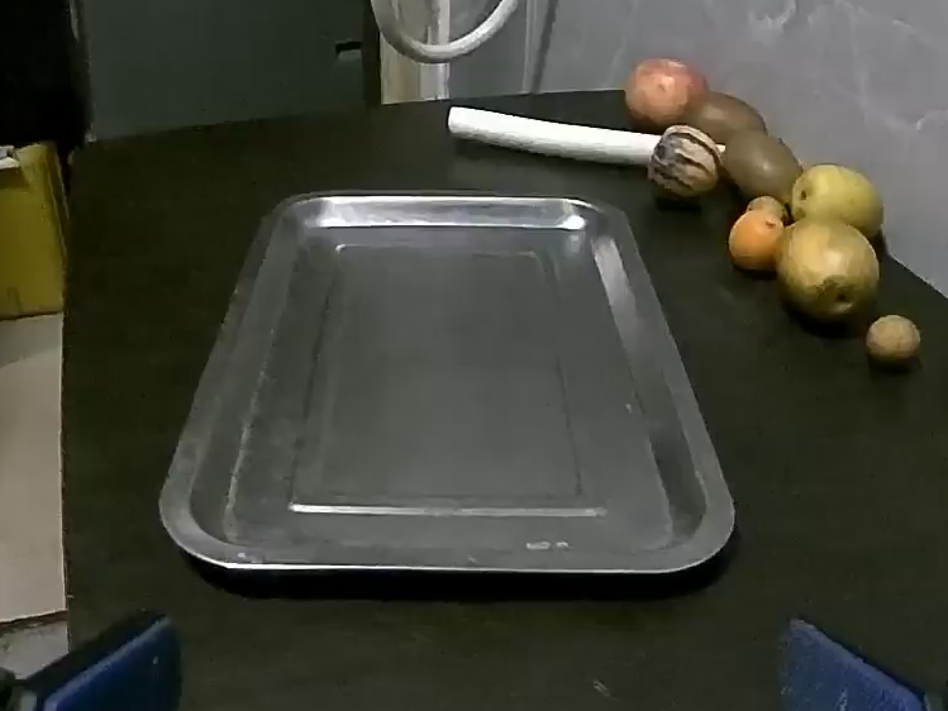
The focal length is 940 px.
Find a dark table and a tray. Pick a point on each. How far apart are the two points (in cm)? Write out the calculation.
Dark table: pixel (472, 705), depth: about 28.2 cm
Tray: pixel (449, 543), depth: about 34.0 cm
Difference across the image: about 4.3 cm
Depth difference = 34.0 - 28.2 = 5.8 cm
Distance = sqrt(difference across the image^2 + depth difference^2) = sqrt(4.3^2 + 5.8^2) = 7.2 cm
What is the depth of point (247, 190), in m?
0.590
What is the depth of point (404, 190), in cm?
59.5
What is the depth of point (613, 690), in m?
0.287
